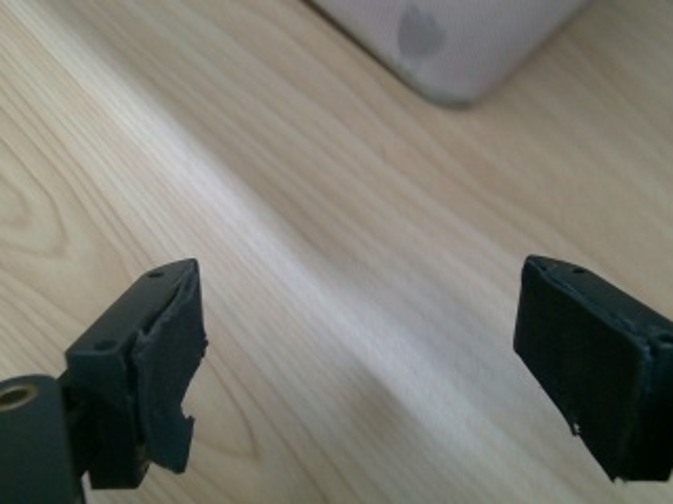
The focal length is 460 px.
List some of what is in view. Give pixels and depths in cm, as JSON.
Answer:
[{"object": "bin", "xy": [451, 49], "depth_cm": 16.1}]

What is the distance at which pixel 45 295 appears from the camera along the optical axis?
0.388 ft

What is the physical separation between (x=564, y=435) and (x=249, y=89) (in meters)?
0.15

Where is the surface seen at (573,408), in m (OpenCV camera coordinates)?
(0.042, 0.028, 0.082)

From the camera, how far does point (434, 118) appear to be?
7.07 inches

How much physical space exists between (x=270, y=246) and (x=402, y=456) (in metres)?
0.07

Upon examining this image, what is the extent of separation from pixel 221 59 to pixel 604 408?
0.16m

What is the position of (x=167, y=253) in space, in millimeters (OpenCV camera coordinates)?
(-49, 0, 131)

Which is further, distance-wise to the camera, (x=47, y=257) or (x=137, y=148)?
(x=137, y=148)

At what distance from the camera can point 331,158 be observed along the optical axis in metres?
0.16

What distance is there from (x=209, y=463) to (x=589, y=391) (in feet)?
0.29

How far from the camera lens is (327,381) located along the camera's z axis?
0.419 feet

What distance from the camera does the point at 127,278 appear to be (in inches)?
4.93

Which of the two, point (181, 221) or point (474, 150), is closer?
point (181, 221)

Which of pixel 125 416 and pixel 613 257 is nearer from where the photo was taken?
pixel 125 416

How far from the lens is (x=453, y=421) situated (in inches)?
5.20

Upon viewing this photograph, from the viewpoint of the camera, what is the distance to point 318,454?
119 mm

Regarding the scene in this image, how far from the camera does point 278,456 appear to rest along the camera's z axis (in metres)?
0.12
